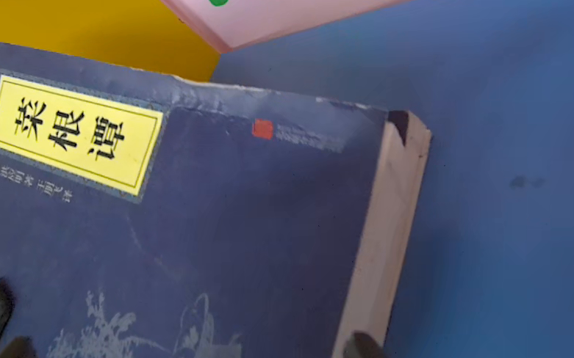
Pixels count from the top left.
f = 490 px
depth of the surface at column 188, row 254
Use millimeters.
159 mm.
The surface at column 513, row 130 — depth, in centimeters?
18.7 cm.
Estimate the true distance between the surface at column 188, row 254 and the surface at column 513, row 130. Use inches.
4.6 in.
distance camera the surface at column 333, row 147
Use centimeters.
14.7 cm.
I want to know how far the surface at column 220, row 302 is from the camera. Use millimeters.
152 mm.
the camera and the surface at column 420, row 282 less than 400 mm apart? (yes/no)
Yes.
